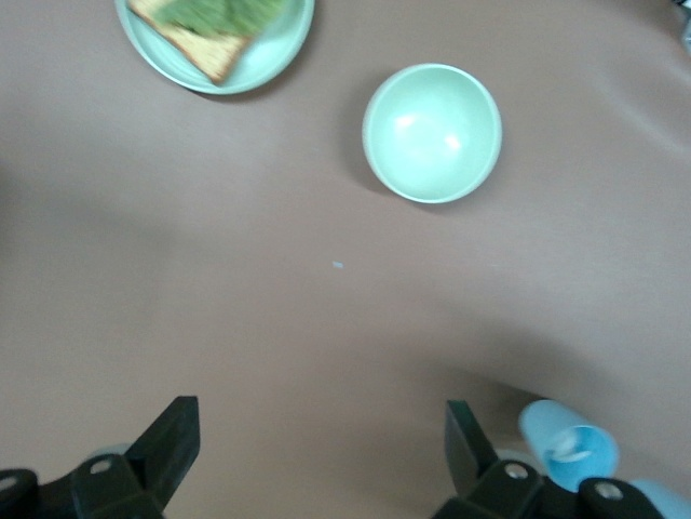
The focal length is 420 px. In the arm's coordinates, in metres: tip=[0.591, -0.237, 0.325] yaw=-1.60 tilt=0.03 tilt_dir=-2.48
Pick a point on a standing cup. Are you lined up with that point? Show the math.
Standing cup: pixel (568, 447)
Going straight down, the gripper lands at: (335, 286)
Gap right in the image ≈ 0.245 m
Gap up in the image ≈ -0.166 m
Image right, in the arm's axes = (cos(yaw), sin(yaw)) = (cos(-1.60), sin(-1.60)) = (-0.029, -1.000)
Image up, in the arm's axes = (-sin(yaw), cos(yaw)) = (1.000, -0.029)
Move = gap right × image right + gap up × image up = 0.245 × (-0.029, -1.000) + (-0.166) × (1.000, -0.029) = (-0.173, -0.240) m
New position = tip + move = (0.591, -0.237) + (-0.173, -0.240) = (0.418, -0.477) m
Distance to move = √((-0.173)² + (-0.240)²) = 0.296 m
Lined up (within 0.02 m)? 0.296 ≥ 0.02, so no
